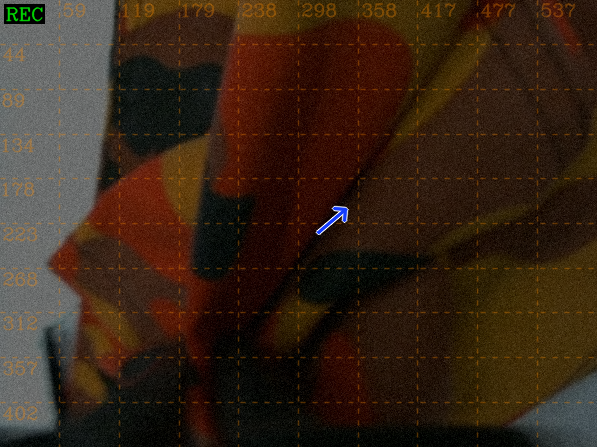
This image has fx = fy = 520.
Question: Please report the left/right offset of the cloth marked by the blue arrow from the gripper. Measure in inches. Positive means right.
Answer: +1.3

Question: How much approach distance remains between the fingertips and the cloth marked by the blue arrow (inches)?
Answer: 0.4

